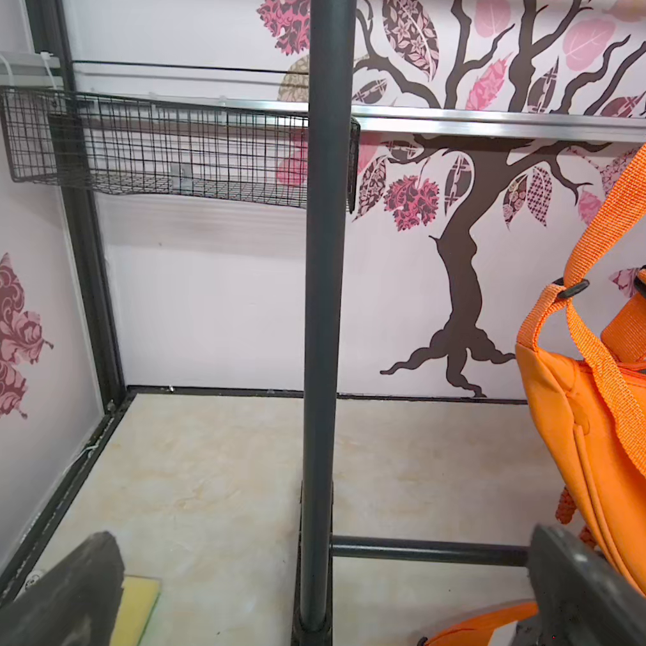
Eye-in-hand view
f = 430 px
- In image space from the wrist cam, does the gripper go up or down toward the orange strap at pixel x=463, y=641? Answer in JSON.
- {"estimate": "down"}
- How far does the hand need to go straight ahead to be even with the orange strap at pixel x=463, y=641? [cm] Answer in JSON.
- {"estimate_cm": 16.7}
